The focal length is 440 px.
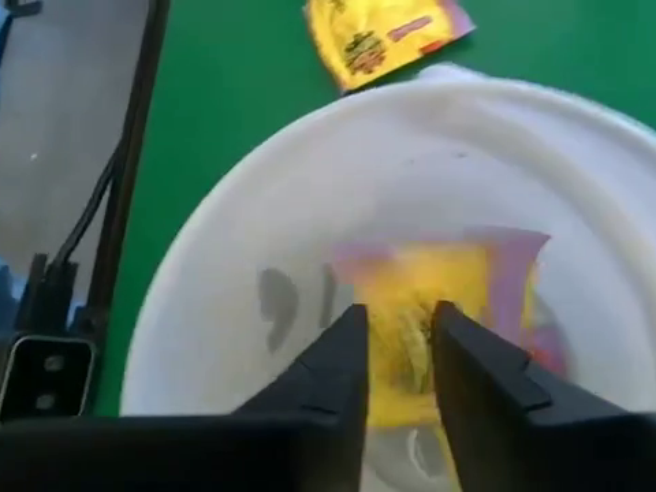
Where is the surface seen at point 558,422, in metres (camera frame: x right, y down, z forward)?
(0.028, 0.022, 0.052)

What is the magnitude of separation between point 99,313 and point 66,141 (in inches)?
58.71

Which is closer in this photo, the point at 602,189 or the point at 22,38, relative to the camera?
the point at 602,189

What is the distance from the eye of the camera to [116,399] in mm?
247

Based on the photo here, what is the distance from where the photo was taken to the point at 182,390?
12.1 centimetres

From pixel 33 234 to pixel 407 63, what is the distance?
1.55 metres

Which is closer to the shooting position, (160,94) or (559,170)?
(559,170)

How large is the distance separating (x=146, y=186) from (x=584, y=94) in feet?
0.81

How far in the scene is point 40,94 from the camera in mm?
1612

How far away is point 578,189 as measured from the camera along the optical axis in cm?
11.5

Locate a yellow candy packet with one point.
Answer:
(398,301)

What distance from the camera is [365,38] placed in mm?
242

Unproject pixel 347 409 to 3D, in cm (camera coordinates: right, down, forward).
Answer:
(0.3, 2.3, 6.2)

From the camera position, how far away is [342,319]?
3.62 inches

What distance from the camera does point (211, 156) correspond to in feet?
0.88

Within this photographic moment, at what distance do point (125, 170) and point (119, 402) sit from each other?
13.8cm

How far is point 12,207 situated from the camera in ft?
4.97

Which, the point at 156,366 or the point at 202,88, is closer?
the point at 156,366
